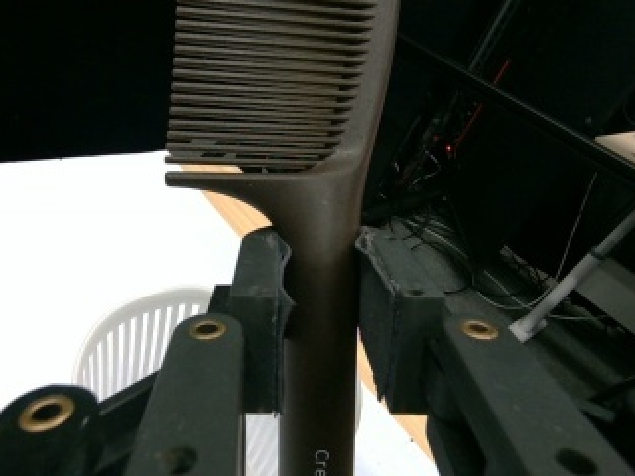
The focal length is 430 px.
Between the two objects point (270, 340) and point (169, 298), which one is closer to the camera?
point (270, 340)

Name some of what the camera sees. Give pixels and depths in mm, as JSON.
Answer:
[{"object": "dark brown comb", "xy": [300, 129], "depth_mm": 90}]

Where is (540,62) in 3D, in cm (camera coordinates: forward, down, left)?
(144.7, -56.8, -71.8)

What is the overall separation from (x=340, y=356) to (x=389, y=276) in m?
0.023

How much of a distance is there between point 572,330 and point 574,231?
0.392 meters

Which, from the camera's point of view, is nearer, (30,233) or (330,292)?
(330,292)

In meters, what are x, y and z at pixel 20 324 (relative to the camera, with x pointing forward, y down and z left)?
(0.278, 0.059, 0.203)

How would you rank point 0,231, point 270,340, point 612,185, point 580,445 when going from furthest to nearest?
point 612,185, point 0,231, point 270,340, point 580,445

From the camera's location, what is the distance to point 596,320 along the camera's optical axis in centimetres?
159.6

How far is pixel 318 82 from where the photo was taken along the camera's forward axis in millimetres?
89

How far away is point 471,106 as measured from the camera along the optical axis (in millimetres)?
1775

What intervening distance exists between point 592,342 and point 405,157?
949 mm

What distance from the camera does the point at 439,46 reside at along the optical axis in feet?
4.544

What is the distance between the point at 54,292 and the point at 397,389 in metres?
0.311

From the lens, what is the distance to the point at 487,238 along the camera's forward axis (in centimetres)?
157.2

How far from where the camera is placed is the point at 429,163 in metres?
1.853

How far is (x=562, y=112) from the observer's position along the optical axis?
1.332m

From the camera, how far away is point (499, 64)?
1.636m
